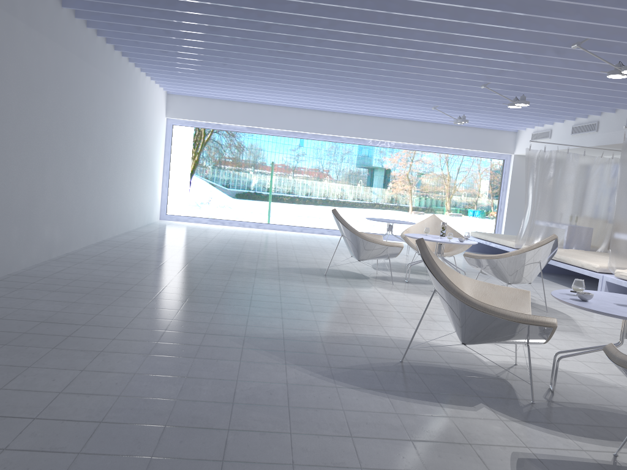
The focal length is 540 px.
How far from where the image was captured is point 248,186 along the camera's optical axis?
12493mm

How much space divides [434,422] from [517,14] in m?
3.55

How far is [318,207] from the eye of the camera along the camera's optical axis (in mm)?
12663

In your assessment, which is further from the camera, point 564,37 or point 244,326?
point 564,37

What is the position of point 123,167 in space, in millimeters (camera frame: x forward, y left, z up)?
(7844, 2746, 969)

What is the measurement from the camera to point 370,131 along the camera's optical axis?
10.8 meters

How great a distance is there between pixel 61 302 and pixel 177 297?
34.0 inches

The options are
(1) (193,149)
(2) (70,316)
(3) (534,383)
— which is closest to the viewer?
(3) (534,383)

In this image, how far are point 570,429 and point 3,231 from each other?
170 inches

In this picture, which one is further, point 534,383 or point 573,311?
point 573,311

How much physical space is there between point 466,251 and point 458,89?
406cm

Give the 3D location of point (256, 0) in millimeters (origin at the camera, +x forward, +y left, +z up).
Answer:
(4656, 491, 2008)

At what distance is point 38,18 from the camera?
474 cm

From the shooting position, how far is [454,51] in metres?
5.52

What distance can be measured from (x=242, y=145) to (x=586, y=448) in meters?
10.8

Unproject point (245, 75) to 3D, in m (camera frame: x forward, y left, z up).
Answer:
(7.79, 0.97, 2.29)

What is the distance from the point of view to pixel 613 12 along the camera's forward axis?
4196mm

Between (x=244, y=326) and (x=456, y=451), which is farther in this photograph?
(x=244, y=326)

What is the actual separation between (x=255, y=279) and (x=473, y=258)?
2198mm

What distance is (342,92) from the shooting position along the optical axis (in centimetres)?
859

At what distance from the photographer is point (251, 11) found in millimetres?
5000

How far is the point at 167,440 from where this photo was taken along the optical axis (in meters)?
2.05

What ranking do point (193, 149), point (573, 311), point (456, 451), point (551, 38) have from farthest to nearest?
point (193, 149) > point (573, 311) > point (551, 38) > point (456, 451)
